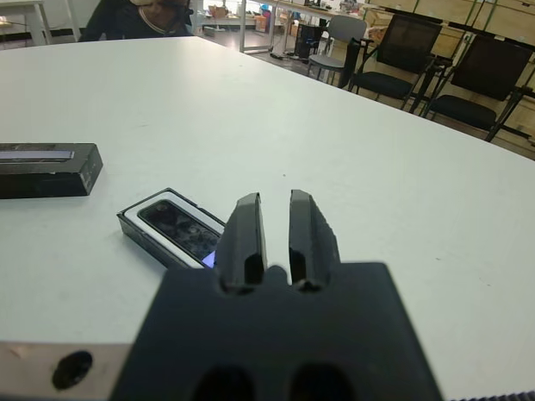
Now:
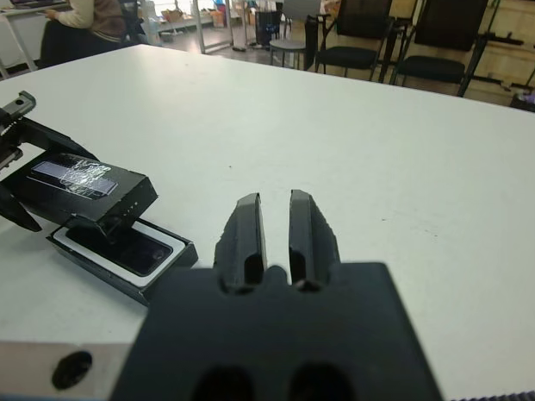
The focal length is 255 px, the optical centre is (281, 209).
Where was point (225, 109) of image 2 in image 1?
[278, 115]
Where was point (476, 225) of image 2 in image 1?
[528, 282]
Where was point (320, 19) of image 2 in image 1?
[363, 43]
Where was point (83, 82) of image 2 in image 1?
[140, 61]
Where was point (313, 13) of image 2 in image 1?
[357, 36]
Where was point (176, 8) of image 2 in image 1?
[223, 5]
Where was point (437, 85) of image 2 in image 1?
[465, 128]
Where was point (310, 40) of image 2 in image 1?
[349, 62]
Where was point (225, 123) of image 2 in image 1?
[279, 130]
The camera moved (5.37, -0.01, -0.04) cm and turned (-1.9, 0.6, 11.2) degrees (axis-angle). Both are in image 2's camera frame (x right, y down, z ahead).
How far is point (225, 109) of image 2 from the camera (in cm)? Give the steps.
In image 1: (278, 115)
Lens distortion: small
With the camera's turn undone = (278, 115) rotated by (1.9, -0.6, -11.2) degrees = (256, 108)
Shift in x = 256 − 225 = 31 px
Pixels from centre = 256 − 281 = -25 px
Depth = (focal length × move right − pixels from centre × move ahead) ÷ shift = (255 × 5.37 − (-25) × (-0.04)) ÷ 31 = (1369.35 − 1) ÷ 31 = 1368.35 ÷ 31 = 44.1 cm
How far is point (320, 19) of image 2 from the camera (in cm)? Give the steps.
In image 1: (363, 43)
Lens distortion: small
With the camera's turn undone = (363, 43) rotated by (1.9, -0.6, -11.2) degrees = (327, 18)
Shift in x = 327 − 320 = 7 px, too small to triangulate
Depth ≈ 231.3 cm
